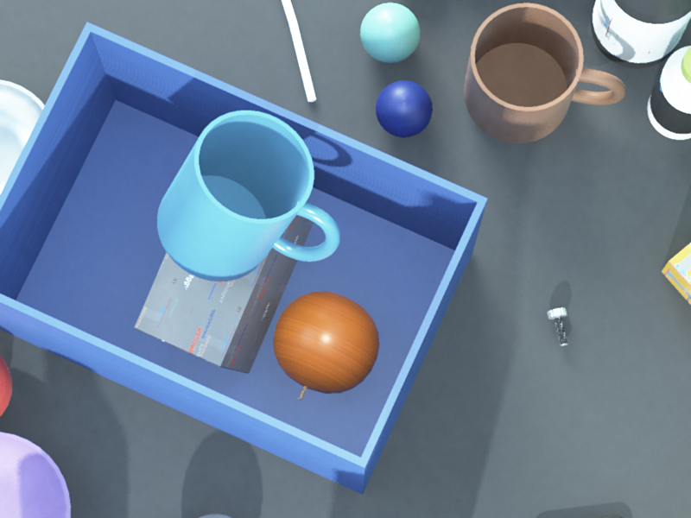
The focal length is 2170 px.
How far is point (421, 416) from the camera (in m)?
1.60
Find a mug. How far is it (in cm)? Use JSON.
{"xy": [249, 185], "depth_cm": 152.7}
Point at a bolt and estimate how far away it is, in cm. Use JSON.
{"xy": [559, 324], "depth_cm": 160.8}
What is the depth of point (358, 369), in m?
1.55
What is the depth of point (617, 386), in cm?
160.8
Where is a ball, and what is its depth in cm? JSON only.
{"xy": [389, 33], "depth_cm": 161.9}
